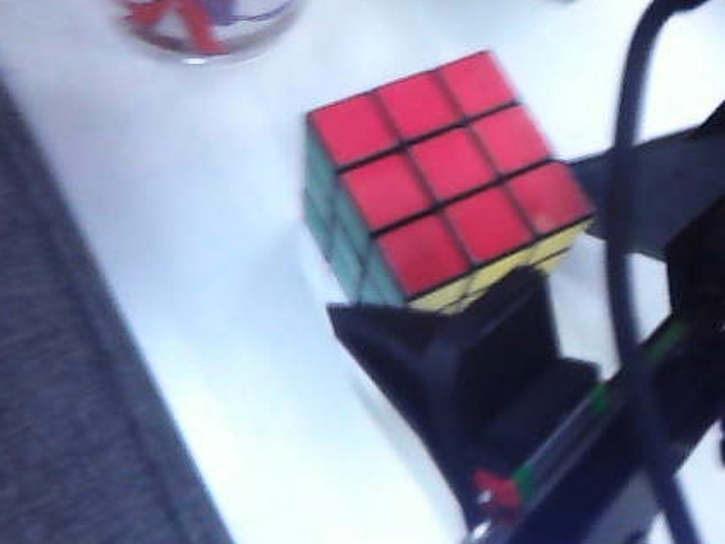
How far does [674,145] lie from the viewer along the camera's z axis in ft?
0.628

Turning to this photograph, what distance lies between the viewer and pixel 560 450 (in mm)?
122

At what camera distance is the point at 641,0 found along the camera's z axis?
30.4 centimetres

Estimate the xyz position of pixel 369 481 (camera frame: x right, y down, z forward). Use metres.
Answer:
(0.002, 0.060, 0.223)

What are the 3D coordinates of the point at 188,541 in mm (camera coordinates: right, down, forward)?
(-42, 66, 196)

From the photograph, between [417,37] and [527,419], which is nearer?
[527,419]

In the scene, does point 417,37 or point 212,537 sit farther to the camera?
point 417,37

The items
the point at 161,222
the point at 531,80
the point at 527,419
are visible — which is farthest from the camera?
the point at 531,80

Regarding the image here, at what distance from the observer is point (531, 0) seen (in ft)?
0.977

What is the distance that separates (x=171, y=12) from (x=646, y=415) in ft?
0.626

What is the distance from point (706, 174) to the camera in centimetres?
18.7

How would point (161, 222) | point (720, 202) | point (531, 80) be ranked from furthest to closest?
point (531, 80) > point (161, 222) > point (720, 202)

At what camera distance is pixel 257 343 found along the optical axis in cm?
23.6

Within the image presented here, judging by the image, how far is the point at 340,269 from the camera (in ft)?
0.770

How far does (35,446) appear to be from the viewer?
0.653ft

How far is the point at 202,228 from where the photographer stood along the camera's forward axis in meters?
0.249

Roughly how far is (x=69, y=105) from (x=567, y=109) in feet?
0.551

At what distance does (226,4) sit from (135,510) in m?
0.149

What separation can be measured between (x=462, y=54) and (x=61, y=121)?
137 millimetres

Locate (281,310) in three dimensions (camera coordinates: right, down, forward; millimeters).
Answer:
(-24, 12, 241)

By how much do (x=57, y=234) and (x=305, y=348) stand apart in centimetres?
7.5

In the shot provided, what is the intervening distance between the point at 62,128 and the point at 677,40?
0.224 meters
